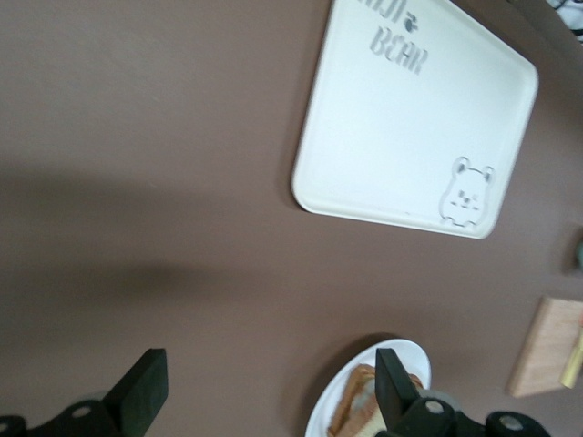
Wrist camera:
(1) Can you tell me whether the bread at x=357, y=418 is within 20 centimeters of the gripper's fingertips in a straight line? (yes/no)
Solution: No
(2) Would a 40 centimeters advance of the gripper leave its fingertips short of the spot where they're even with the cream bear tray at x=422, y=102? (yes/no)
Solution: No
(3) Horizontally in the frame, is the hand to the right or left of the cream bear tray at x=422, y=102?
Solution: left
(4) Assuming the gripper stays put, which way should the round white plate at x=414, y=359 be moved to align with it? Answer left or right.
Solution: left
